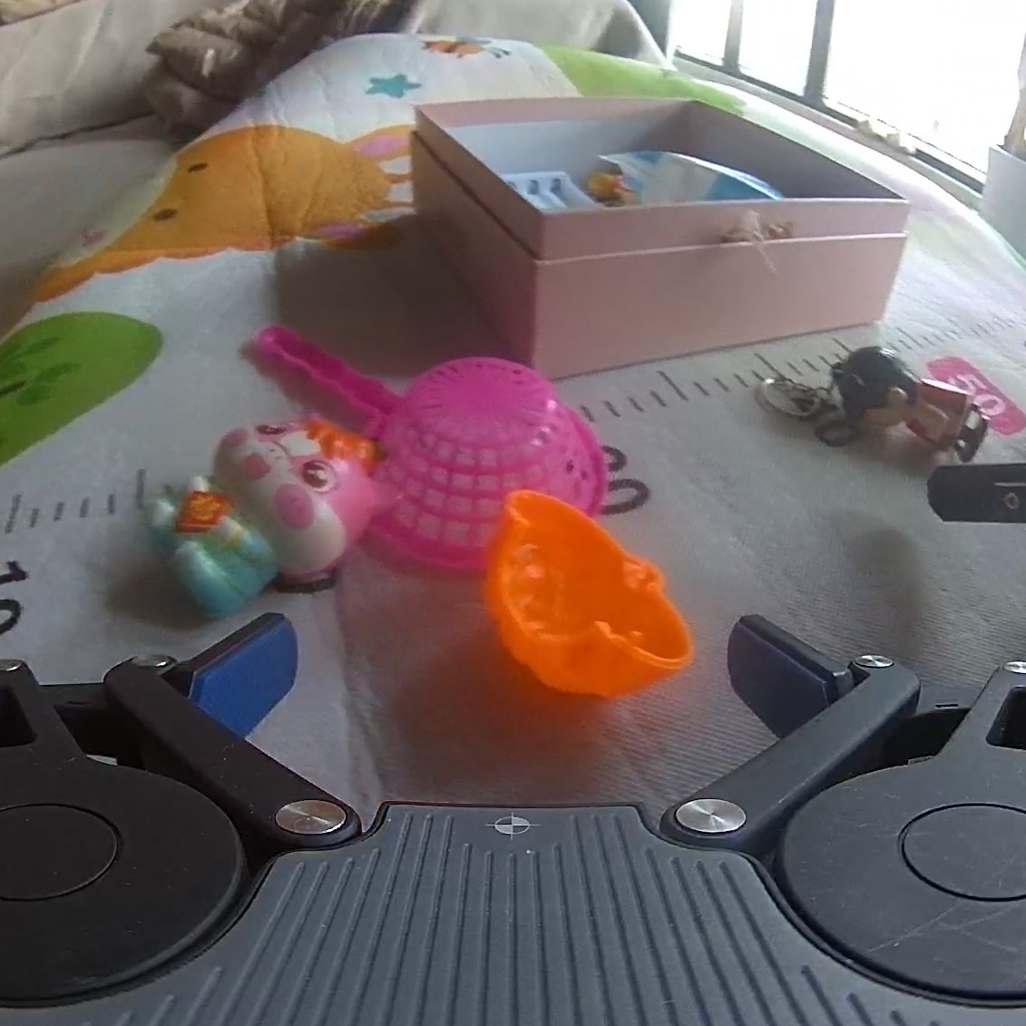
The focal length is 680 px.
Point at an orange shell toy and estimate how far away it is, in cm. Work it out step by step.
Position in the image: (580, 611)
Edge pixels: (492, 542), (664, 675)
Size in pixels = √((664 - 492)² + (675 - 542)²) = 217 px
Physical size ≈ 4.8 cm
Depth = focal length × physical size / size in pixels = 680 × 4.8 / 217 = 15.0 cm
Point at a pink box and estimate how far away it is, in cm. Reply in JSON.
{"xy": [580, 288], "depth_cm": 23.7}
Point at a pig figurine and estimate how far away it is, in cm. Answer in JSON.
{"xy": [303, 484], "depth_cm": 16.8}
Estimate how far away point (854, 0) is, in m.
2.16
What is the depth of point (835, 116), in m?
2.43
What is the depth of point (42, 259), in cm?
61.4
